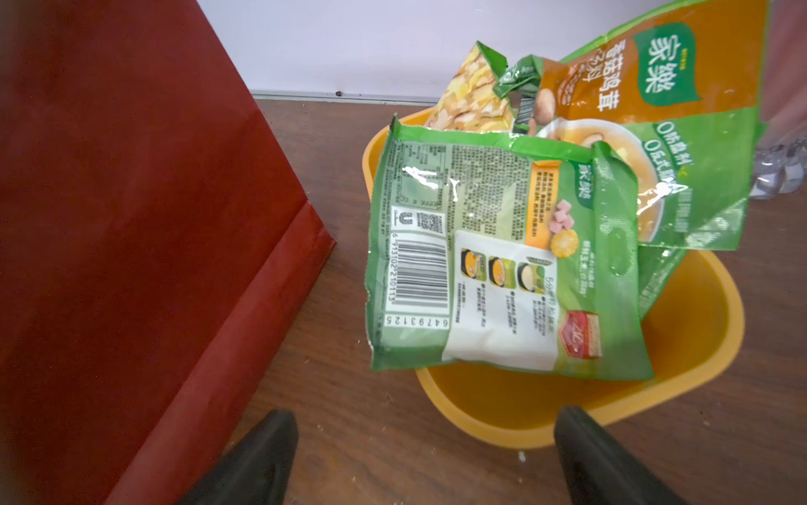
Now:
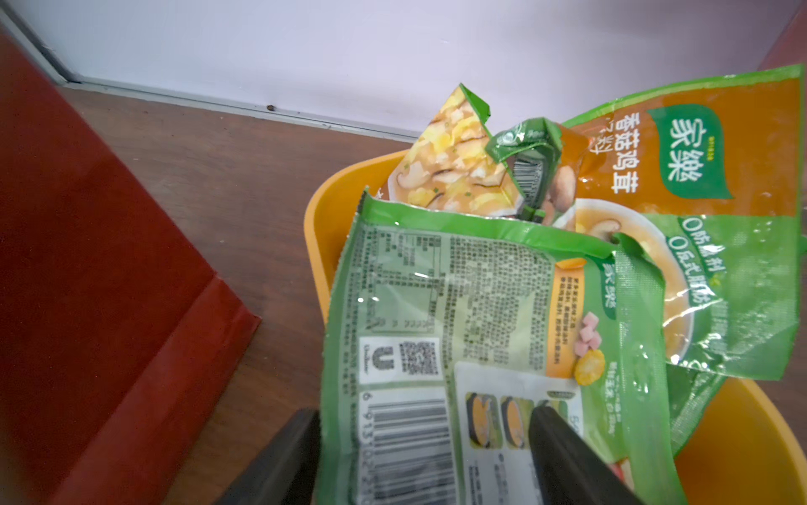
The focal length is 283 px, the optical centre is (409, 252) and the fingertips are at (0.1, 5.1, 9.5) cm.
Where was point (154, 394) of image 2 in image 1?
[277, 268]
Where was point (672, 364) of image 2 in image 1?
[643, 245]
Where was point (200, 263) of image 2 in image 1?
[299, 189]
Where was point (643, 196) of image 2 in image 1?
[623, 109]
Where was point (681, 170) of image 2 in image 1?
[658, 82]
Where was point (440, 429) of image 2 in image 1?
[440, 259]
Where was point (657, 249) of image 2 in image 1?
[633, 153]
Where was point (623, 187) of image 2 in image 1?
[606, 104]
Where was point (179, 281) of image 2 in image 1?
[287, 198]
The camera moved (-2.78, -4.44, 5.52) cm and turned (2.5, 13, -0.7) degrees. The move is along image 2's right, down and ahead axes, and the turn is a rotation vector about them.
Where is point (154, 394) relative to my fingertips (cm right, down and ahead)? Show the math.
Same point in image 1: (277, 268)
Lens distortion: small
Without the rotation = (277, 268) rotated by (-2.5, -13, 0.7) degrees = (187, 282)
Shift in y = 282 - 394 = -112 px
Pixels from centre = 282 - 252 = 30 px
Depth = (focal length * move down - pixels from centre * move ahead) / shift = (283 * (-4.44) - 30 * 5.52) / (-112) = (-1256.52 - 165.6) / (-112) = -1422.12 / (-112) = 12.7 cm
Right of the camera ≈ -11.5 cm
Down from the camera ≈ 6.0 cm
Offset = (right, down, depth) - fingertips = (-11.5, 6.0, 12.7) - (0.1, 5.1, 9.5) = (-11.6, 0.9, 3.2) cm
Would the fingertips close on that exact spot? no
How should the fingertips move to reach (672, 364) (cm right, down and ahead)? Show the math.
Same point in image 1: (643, 245)
Lens distortion: small
Without the rotation = (643, 245) rotated by (-2.5, -13, 0.7) degrees = (551, 260)
Shift in x = 551 - 672 = -121 px
Pixels from centre = 551 - 409 = 142 px
Depth = (focal length * move right - pixels from centre * move ahead) / shift = (283 * (-2.78) - 142 * 5.52) / (-121) = (-786.74 - 783.84) / (-121) = -1570.58 / (-121) = 13.0 cm
Right of the camera ≈ 12.1 cm
Down from the camera ≈ 4.8 cm
Offset = (right, down, depth) - fingertips = (12.1, 4.8, 13.0) - (0.1, 5.1, 9.5) = (12.0, -0.3, 3.5) cm
Would the fingertips close on that exact spot? no
